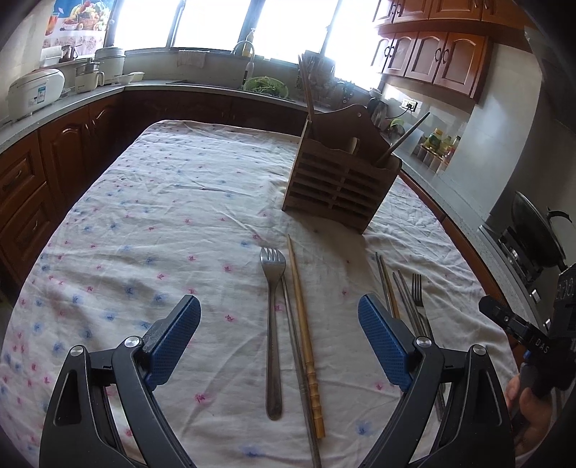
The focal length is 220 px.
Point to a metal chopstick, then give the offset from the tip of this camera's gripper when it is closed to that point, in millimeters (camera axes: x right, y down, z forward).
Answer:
(298,359), offset (19, 73, 41)

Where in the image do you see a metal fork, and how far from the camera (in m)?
[273, 323], 0.194 m

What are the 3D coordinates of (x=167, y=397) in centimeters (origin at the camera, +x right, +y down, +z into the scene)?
(-8.1, 11.9, 11.7)

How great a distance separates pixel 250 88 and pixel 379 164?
132.2cm

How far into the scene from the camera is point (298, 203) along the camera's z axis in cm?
33.0

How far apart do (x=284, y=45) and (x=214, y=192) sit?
1838 millimetres

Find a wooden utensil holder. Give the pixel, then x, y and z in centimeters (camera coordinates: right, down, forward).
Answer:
(337,180), at (8.5, -7.9, 29.9)

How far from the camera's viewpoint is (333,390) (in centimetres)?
15.4

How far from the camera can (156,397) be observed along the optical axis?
113mm

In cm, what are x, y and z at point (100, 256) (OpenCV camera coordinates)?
(-19.0, 2.2, 18.4)

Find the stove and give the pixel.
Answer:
(520, 259)

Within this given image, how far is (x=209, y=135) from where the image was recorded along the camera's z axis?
506 millimetres

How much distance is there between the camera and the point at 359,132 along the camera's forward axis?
0.303 m

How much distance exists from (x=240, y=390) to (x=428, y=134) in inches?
65.53

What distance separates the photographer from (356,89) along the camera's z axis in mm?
1523

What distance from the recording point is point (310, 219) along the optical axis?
33.4cm

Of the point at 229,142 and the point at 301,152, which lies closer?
the point at 301,152

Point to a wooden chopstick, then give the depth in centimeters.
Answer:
(305, 331), 19.2 centimeters

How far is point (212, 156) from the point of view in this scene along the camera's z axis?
0.418 m

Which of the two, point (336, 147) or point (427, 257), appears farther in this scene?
point (427, 257)

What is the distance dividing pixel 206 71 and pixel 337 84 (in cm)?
101.9

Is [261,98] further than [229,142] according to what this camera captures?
Yes

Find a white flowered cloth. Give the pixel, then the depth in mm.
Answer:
(161,216), 255 mm
